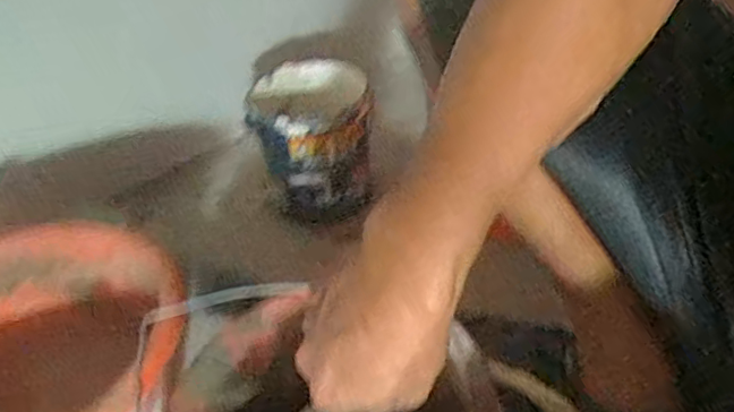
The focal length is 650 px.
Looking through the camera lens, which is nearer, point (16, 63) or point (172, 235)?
point (172, 235)

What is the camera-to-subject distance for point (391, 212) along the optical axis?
35.4cm

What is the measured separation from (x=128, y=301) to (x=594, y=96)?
1.631ft

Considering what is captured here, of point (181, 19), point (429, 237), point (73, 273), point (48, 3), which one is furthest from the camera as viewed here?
point (181, 19)

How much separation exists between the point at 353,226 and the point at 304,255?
8.0cm

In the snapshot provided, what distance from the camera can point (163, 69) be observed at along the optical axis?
3.601 feet

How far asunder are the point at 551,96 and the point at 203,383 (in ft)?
1.127

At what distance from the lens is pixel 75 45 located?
951 millimetres

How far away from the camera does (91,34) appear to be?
922 mm

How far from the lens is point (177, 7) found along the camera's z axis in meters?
0.910

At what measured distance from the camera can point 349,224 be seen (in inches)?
35.69

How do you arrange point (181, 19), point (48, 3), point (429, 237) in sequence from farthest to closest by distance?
point (181, 19)
point (48, 3)
point (429, 237)

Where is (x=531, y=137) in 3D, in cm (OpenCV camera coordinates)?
(8.9, -3.7, 35.1)

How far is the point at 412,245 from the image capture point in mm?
346

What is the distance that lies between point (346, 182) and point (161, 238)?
26.4 centimetres

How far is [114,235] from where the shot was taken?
2.075 ft

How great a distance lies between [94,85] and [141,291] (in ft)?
1.847

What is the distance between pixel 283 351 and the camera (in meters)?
0.540

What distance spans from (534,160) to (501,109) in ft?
0.122

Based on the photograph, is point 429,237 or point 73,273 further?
point 73,273

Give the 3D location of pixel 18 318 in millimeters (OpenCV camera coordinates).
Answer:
(-328, 106, 613)

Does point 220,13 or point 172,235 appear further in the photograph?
point 220,13

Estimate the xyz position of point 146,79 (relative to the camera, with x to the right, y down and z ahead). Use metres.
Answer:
(-0.376, -0.216, 1.112)
